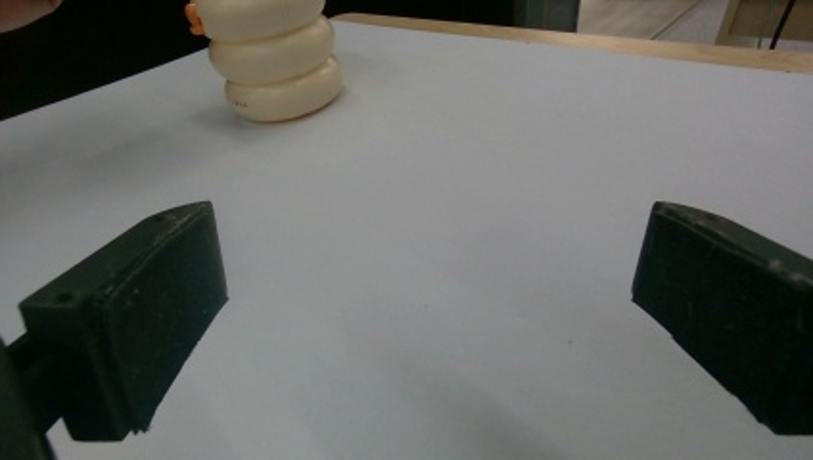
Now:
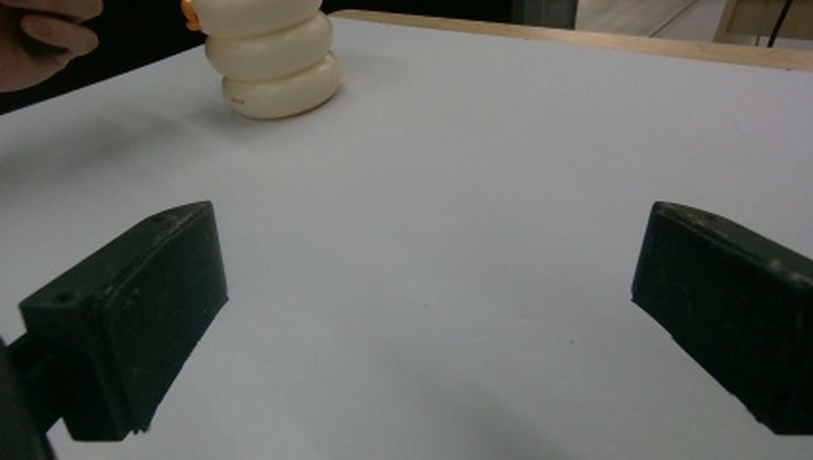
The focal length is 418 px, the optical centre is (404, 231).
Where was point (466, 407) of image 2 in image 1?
[466, 406]
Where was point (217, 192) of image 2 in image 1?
[218, 194]
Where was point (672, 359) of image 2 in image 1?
[671, 359]
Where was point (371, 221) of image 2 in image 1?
[371, 222]
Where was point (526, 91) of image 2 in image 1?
[527, 93]
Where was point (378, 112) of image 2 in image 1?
[380, 114]
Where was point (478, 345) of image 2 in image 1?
[478, 346]
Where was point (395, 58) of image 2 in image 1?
[397, 61]
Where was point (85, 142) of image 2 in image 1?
[89, 145]
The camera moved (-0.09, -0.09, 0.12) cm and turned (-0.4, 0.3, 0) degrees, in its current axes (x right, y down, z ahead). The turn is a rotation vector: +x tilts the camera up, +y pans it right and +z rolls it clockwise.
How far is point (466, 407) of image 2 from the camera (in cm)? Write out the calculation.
Same point in image 1: (466, 406)
Lens distortion: small
With the camera's turn undone = (466, 406) rotated by (0.4, -0.3, 0) degrees = (464, 402)
Disparity in y = 402 − 407 = -5 px, too small to triangulate
Depth ≈ 14.3 cm
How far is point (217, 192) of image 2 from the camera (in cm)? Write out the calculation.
Same point in image 1: (218, 194)
Lens distortion: small
With the camera's turn undone = (218, 194) rotated by (0.4, -0.3, 0) degrees = (215, 191)
Disparity in x = 215 − 217 = -2 px, too small to triangulate
Depth ≈ 27.3 cm
